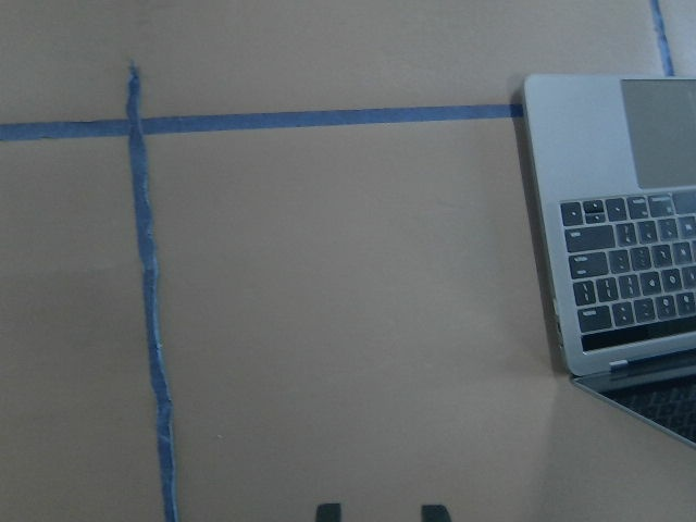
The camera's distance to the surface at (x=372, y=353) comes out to 316 mm.
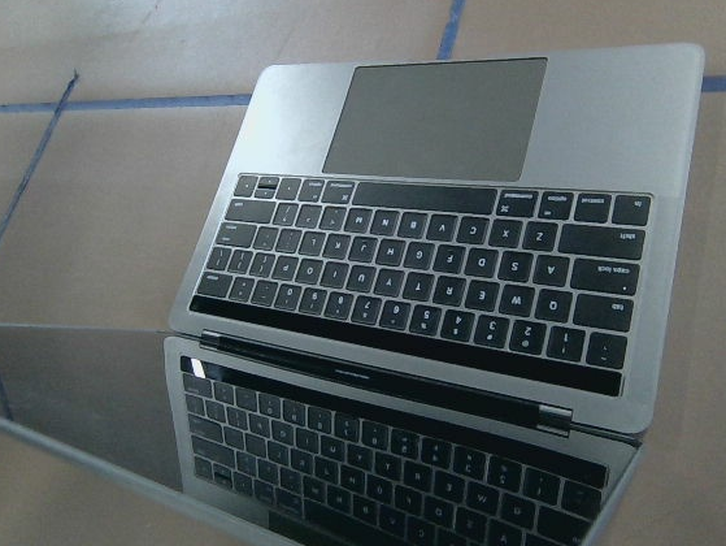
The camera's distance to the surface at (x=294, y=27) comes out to 487 mm.
